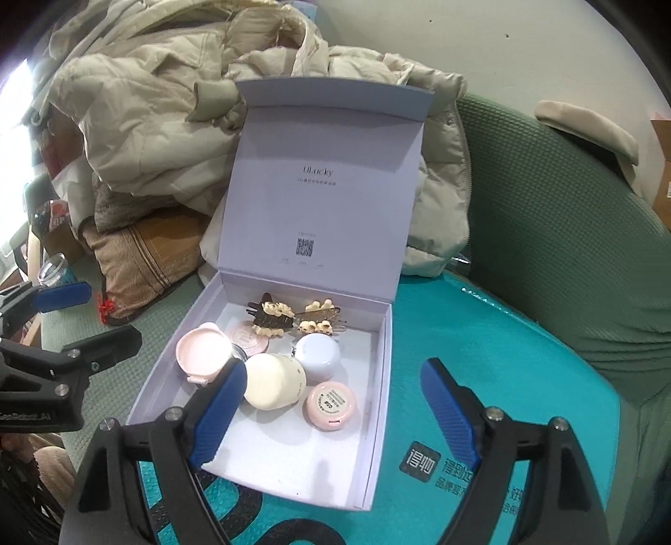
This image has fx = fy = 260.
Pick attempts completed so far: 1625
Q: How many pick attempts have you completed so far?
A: I have completed 1625 pick attempts so far.
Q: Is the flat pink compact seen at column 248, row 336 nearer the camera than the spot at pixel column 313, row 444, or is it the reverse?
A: The spot at pixel column 313, row 444
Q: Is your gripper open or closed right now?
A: Open
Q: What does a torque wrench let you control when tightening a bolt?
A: How much torque is applied
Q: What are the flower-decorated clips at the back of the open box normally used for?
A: Holding hair in place
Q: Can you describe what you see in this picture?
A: An open pale lilac box holding hair clips and several small round containers sits on a teal package on a green sofa, with a puffy beige jacket behind it and black gripper fingers with blue pads in front.
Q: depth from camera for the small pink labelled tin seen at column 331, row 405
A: 0.227 metres
